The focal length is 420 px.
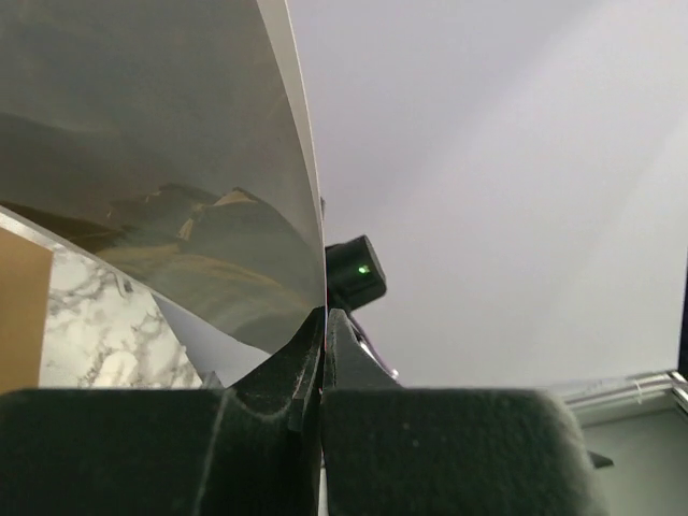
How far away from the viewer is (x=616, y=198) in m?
0.690

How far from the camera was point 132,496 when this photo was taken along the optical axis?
29mm

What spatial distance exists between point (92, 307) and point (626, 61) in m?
0.852

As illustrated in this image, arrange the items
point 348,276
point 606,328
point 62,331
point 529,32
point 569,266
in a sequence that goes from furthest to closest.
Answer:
point 606,328
point 569,266
point 529,32
point 62,331
point 348,276

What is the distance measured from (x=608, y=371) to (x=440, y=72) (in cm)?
69.5

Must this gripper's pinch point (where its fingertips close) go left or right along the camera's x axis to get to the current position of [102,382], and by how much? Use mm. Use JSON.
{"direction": "left", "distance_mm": 340}

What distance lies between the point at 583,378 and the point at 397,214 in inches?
21.47

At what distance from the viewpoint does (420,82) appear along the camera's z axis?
625 mm

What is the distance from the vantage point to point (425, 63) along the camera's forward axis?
2.013ft

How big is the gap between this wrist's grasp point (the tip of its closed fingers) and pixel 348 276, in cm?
30.6

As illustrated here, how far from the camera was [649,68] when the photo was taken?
0.601 meters

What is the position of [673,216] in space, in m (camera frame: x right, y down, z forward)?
(0.549, -0.079, 0.702)

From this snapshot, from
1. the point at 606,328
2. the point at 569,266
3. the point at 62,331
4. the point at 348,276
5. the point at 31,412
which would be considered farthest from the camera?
the point at 606,328

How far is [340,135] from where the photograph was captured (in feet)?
2.187

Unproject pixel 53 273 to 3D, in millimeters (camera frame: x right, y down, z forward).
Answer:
(-393, 14, 557)

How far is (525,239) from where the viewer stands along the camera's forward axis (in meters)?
0.729

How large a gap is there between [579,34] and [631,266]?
40.7 centimetres

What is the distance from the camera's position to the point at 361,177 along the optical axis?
27.26 inches

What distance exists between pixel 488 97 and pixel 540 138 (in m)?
0.106

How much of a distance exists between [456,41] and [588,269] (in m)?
0.457

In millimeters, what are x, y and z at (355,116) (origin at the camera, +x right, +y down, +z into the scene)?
(12, -227, 652)

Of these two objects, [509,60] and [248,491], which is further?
[509,60]

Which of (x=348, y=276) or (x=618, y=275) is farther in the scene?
(x=618, y=275)

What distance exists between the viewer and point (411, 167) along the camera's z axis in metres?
0.680

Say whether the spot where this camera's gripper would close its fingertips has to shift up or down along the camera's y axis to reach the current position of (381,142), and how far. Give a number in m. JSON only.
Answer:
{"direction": "up", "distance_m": 0.210}

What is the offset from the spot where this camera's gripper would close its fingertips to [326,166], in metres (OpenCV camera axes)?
(-0.028, -0.177, 0.538)

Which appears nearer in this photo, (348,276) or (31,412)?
(31,412)
